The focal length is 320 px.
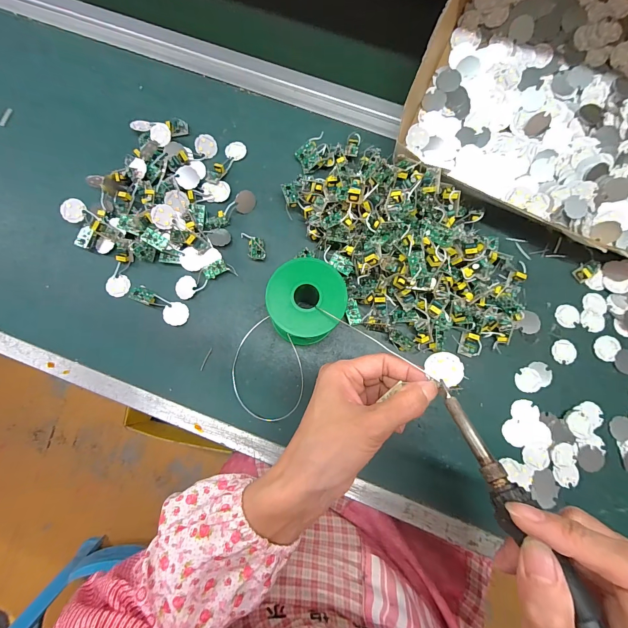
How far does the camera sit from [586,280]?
0.362 meters

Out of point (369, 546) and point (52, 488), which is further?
point (52, 488)

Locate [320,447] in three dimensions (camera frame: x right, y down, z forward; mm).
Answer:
(3, 84, 206)

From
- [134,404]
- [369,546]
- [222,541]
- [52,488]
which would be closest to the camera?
[222,541]

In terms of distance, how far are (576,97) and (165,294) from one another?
1.576 feet

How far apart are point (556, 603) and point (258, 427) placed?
0.768 ft

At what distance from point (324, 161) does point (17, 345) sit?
382 millimetres

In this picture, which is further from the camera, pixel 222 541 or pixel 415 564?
pixel 415 564

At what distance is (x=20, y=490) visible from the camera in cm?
99.2

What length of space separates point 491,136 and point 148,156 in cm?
37.8

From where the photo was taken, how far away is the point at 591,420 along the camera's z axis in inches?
13.12

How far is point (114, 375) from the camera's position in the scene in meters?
0.316

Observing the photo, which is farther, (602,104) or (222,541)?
(602,104)

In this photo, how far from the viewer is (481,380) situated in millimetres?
338

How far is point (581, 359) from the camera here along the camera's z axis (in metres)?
0.345

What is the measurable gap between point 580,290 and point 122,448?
1.190m

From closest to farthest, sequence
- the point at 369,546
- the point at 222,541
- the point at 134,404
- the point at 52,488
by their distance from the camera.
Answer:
1. the point at 222,541
2. the point at 134,404
3. the point at 369,546
4. the point at 52,488

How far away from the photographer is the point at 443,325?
0.336 m

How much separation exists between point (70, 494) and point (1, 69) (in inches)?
45.11

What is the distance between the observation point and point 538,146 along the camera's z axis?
355 millimetres

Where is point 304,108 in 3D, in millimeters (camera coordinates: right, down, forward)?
(-13, -250, 385)

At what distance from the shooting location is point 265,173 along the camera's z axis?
1.218 feet

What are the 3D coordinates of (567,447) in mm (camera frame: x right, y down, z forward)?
(242, 128, 325)
